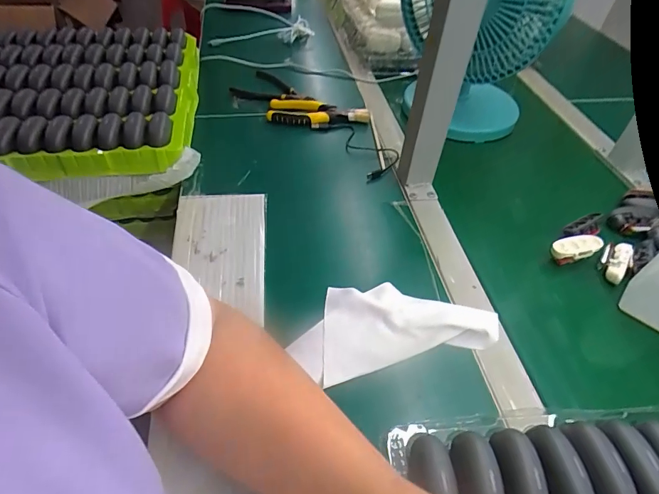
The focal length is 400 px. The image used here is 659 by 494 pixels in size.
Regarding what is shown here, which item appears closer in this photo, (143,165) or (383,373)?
(383,373)

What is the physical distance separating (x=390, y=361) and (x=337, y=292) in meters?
0.092

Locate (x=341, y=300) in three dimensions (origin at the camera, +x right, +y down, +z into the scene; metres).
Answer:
(0.013, 0.057, 0.431)

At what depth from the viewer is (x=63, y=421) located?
17.0 cm

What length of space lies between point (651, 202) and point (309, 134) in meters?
0.492

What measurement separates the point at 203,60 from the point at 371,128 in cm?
36.6

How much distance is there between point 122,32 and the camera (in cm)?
69.4

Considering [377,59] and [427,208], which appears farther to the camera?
[377,59]

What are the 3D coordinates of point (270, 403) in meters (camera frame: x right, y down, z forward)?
(-0.039, 0.104, 0.268)

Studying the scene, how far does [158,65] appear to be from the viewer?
0.640 meters

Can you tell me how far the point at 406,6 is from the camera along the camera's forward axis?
23.45 inches

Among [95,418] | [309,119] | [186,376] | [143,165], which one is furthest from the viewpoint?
[309,119]

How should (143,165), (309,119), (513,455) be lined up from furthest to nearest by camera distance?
1. (309,119)
2. (143,165)
3. (513,455)

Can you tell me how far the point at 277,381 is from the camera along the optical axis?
27.7 centimetres

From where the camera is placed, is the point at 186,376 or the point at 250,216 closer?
the point at 186,376

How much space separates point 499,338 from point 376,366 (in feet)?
0.421

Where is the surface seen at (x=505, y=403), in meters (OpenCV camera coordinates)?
(0.161, 0.142, 0.369)

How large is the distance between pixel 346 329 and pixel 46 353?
282 millimetres

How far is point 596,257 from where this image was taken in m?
0.482

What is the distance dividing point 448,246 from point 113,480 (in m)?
0.400

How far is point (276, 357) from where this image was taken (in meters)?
0.296

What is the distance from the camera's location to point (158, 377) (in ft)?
0.812

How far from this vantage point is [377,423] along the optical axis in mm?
352
